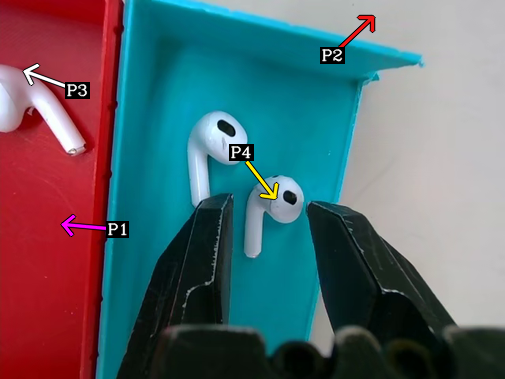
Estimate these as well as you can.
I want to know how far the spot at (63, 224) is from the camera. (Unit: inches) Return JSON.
{"result_in": 4.0}
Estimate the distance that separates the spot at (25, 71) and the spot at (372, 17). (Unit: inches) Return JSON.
{"result_in": 4.4}
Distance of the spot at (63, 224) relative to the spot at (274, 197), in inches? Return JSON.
{"result_in": 2.8}
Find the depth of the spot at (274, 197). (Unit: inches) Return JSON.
{"result_in": 4.1}
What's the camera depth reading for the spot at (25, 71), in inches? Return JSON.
{"result_in": 3.6}
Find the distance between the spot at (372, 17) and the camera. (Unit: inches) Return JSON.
{"result_in": 4.2}
